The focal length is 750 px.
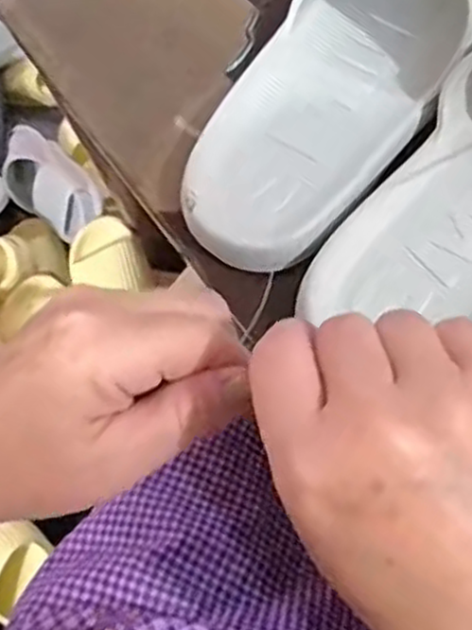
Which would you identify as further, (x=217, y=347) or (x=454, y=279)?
(x=454, y=279)

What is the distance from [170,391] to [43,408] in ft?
0.133

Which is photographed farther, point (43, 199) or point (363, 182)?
point (43, 199)

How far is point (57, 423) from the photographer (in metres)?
0.230

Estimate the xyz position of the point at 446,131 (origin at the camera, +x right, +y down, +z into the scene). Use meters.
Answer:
(0.104, -0.090, 0.359)

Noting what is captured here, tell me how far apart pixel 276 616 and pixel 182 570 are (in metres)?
0.070

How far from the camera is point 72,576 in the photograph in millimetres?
518

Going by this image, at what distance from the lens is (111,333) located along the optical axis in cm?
23.1

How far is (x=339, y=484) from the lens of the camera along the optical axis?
187 millimetres

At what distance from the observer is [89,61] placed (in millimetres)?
425

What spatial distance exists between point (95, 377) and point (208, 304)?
56 mm

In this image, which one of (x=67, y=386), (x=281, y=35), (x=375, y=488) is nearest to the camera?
(x=375, y=488)

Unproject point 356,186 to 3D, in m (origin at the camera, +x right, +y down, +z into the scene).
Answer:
(0.058, -0.062, 0.358)

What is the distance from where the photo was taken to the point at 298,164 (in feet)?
1.201

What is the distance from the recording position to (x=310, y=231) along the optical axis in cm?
35.8

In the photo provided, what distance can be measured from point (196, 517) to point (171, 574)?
4.4 centimetres

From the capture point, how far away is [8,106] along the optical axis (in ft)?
4.321

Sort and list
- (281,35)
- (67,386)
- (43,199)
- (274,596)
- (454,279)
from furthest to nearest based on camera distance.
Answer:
(43,199) > (274,596) > (281,35) > (454,279) > (67,386)

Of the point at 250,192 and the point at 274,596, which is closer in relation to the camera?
the point at 250,192

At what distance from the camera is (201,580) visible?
517mm

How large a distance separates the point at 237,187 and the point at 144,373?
0.151 meters

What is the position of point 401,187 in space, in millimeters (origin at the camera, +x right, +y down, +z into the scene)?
(80, -61, 354)

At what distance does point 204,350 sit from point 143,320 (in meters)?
0.023
